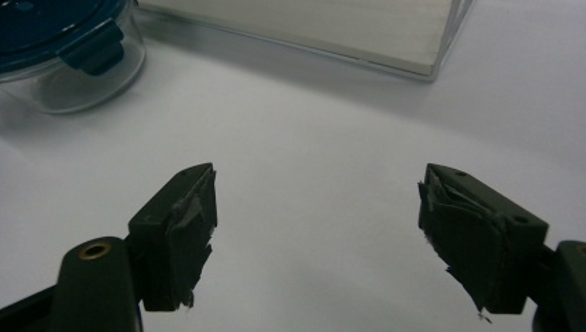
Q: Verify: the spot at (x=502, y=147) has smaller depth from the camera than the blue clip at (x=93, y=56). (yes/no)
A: Yes
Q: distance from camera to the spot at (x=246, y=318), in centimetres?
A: 16.2 centimetres
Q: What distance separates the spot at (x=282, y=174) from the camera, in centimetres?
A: 21.0 centimetres
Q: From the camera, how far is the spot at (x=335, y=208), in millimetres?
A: 191 millimetres
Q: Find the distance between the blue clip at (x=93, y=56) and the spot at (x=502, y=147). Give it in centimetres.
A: 31.0 centimetres
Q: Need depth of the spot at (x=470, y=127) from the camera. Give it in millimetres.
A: 210 millimetres
